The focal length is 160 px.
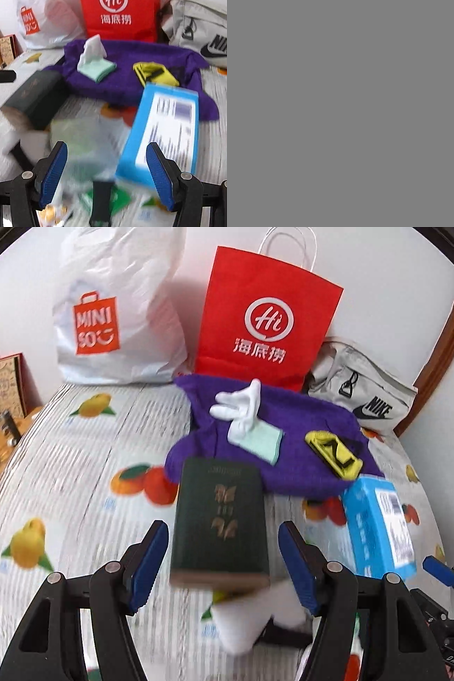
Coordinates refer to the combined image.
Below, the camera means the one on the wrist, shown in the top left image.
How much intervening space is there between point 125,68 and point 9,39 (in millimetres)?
779

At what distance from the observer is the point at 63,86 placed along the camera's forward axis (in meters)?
0.292

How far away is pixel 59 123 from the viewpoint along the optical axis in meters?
0.230

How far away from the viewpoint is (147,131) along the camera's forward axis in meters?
0.188

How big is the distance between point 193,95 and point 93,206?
21.3 centimetres

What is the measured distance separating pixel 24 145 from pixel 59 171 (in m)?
0.153

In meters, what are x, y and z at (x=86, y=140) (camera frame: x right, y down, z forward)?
(-0.037, 0.037, 0.213)

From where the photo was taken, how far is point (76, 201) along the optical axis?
0.613 ft

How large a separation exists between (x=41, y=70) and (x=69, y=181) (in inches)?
8.84

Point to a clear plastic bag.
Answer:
[85, 141]

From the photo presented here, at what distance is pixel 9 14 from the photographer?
23.57 inches

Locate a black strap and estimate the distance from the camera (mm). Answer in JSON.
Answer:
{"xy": [100, 211], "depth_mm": 170}

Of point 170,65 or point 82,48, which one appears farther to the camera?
point 82,48

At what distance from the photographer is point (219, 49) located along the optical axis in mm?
323

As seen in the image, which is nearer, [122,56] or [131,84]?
[131,84]

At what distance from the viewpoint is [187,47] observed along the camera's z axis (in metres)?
0.369

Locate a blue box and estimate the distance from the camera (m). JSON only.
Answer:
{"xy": [167, 129], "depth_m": 0.186}

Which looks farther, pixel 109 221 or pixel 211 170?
pixel 211 170

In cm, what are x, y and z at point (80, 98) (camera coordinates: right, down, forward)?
(-6.8, -3.0, 31.9)

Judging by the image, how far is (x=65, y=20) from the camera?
42.3 cm
